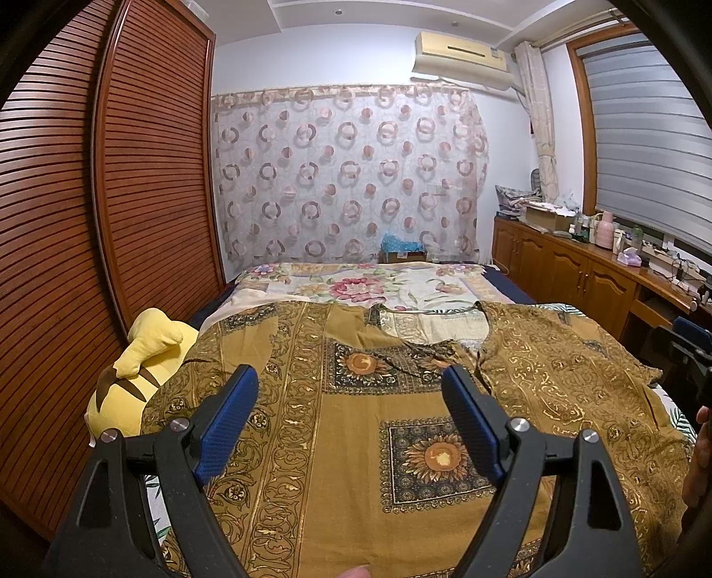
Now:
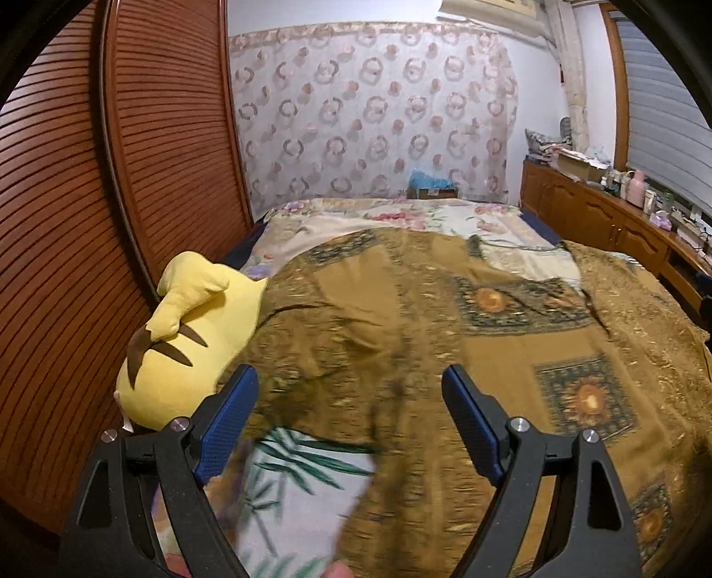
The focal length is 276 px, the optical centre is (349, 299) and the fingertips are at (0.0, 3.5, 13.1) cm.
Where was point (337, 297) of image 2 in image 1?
[226, 356]
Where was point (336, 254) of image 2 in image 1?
[242, 323]
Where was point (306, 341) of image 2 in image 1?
[195, 383]
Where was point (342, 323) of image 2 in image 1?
[219, 374]
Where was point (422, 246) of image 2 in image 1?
[317, 317]
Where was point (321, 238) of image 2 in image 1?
[237, 309]
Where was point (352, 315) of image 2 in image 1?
[227, 369]
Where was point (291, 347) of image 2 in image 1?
[186, 386]
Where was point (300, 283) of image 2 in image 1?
[210, 344]
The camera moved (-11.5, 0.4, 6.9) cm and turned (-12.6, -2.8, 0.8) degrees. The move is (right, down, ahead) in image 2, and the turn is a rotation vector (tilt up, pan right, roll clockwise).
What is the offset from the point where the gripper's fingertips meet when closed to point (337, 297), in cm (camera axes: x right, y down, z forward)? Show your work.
Same point in image 1: (226, 356)
Lens distortion: too large to triangulate
Depth ≈ 23.6 cm
Right of the camera = (x - centre x) · depth / focal length = (337 - 349) · 23.6 / 276 = -1.0 cm
Down from the camera = (y - centre y) · depth / focal length = (297 - 299) · 23.6 / 276 = -0.2 cm
Offset = (right, down, depth) - fingertips = (-1.0, -0.2, 23.6) - (0.0, 3.5, 13.1) = (-1.0, -3.7, 10.5) cm
Between the fingers? no
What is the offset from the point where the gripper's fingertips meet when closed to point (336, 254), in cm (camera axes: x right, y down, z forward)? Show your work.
Same point in image 1: (242, 323)
Lens distortion: too large to triangulate
Depth ≈ 29.5 cm
Right of the camera = (x - centre x) · depth / focal length = (336 - 349) · 29.5 / 276 = -1.4 cm
Down from the camera = (y - centre y) · depth / focal length = (254 - 299) · 29.5 / 276 = -4.8 cm
Offset = (right, down, depth) - fingertips = (-1.4, -4.8, 29.5) - (0.0, 3.5, 13.1) = (-1.4, -8.3, 16.4) cm
Between the fingers? no
